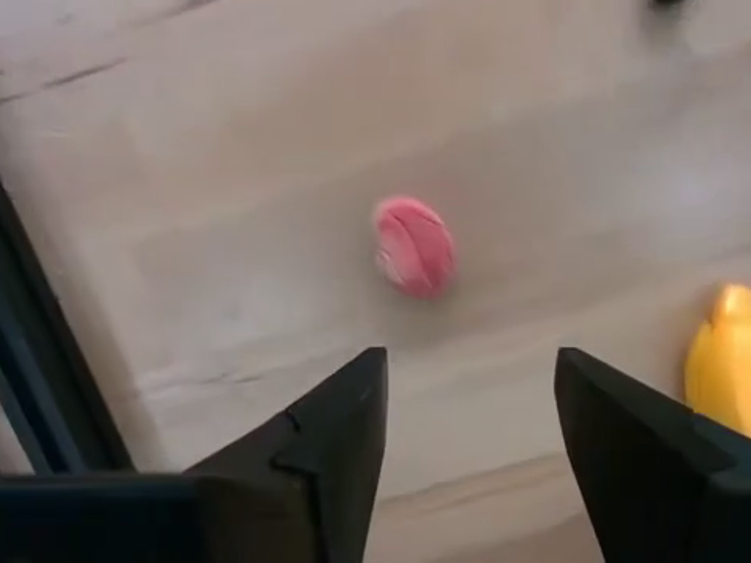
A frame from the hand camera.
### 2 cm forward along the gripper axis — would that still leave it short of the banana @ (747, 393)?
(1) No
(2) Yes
2

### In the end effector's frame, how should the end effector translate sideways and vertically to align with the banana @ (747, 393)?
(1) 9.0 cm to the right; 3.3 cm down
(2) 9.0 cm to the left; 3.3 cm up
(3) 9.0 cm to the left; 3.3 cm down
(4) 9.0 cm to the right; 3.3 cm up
1

